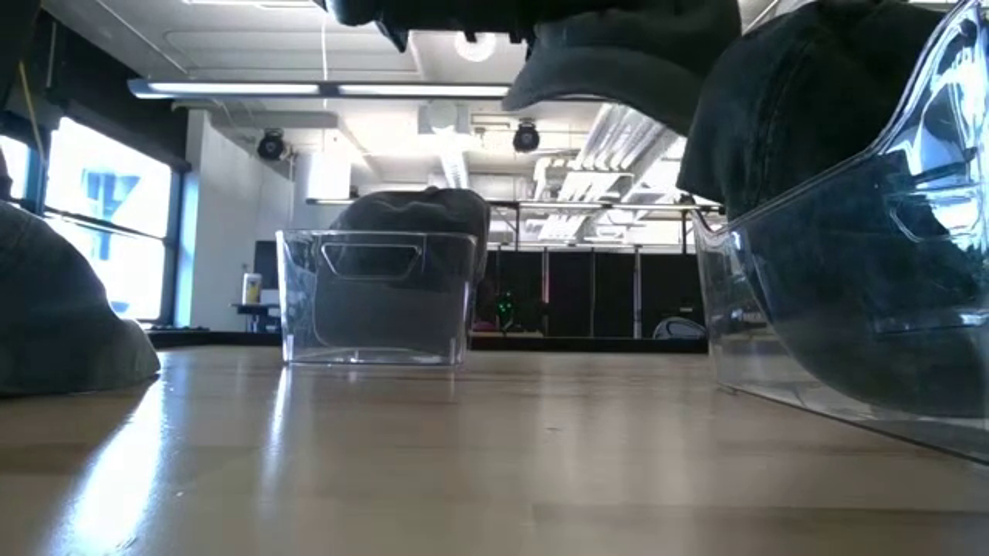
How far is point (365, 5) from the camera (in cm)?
45.3
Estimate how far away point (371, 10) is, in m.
0.47
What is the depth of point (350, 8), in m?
0.45
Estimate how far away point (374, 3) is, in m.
0.46
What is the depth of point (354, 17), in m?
0.47
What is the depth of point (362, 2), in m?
0.45
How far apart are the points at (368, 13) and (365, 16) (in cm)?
0.4
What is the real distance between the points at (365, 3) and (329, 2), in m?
0.03
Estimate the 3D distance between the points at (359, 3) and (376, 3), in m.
0.02
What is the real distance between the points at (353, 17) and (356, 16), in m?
0.004
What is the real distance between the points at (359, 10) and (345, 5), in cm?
1.3
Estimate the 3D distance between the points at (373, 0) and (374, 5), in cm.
0.8
